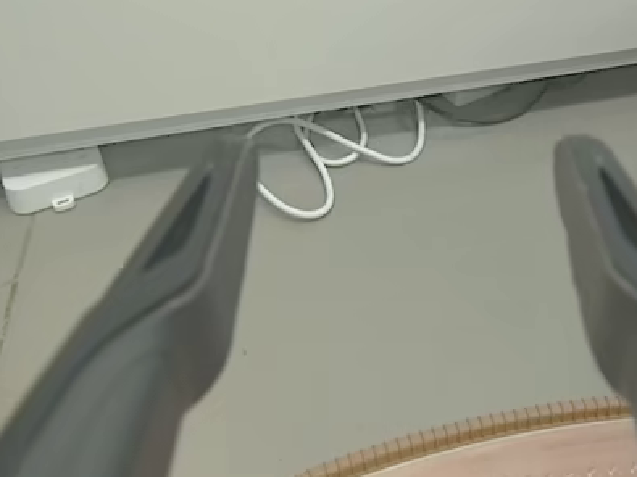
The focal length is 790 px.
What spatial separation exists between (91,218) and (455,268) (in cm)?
35.3

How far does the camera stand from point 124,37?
0.705m

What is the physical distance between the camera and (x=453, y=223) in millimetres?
753

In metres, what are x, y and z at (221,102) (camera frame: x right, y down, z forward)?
(-0.091, -0.132, 0.771)

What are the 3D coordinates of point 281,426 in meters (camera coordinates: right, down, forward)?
(-0.024, 0.137, 0.626)

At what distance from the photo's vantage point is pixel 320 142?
84.4 cm

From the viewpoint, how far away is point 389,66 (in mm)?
769

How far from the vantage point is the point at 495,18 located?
0.747 meters

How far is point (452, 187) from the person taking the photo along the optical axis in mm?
788

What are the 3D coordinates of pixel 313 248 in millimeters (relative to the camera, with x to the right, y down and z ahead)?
(-1, 8, 748)

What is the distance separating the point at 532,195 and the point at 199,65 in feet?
1.136

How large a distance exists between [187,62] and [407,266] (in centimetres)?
27.5

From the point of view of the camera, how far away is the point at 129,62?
0.725m

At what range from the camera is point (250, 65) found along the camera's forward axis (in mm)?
746

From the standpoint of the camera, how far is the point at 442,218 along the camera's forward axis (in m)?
0.761
